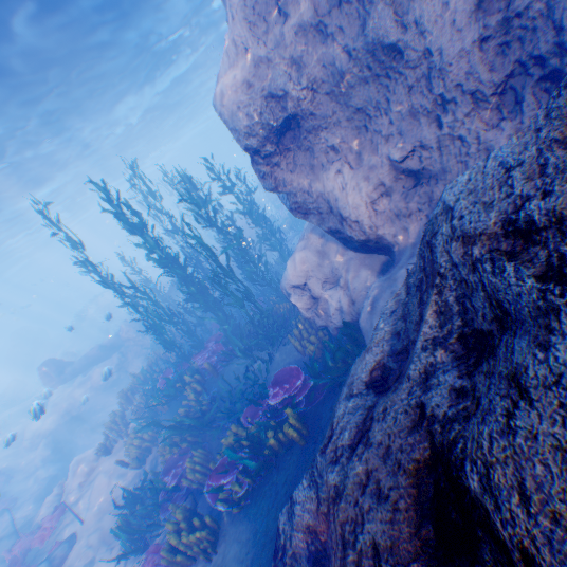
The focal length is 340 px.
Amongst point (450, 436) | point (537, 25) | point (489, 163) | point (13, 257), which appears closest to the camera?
point (450, 436)

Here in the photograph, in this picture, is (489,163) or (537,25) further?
(537,25)

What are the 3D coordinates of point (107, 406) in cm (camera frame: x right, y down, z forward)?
(-1245, 874, 2411)

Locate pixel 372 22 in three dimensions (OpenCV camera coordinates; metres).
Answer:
(1.48, -4.29, 5.57)

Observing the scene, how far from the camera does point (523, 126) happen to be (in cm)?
470

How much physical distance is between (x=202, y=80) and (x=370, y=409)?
3558cm

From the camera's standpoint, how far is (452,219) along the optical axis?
3.01 m

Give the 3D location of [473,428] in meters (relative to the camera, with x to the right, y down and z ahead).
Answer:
(1.14, 0.87, 2.01)

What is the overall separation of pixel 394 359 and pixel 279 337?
667cm

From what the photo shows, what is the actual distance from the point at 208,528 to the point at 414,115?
900 centimetres

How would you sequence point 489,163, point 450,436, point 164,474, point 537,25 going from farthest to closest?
point 164,474
point 537,25
point 489,163
point 450,436

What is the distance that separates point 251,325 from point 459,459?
9957 millimetres

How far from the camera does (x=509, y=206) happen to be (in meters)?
2.41

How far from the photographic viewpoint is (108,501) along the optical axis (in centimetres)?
1162

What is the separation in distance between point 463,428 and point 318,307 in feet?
22.8

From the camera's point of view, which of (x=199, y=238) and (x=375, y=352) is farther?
(x=199, y=238)

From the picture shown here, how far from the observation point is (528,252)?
6.72 feet

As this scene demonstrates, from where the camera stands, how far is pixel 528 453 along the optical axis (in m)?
1.58

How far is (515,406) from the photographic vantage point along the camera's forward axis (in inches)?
68.0

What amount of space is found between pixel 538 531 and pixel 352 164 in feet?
21.7

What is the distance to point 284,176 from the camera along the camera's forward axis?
25.4ft

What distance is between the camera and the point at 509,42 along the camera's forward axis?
443 centimetres
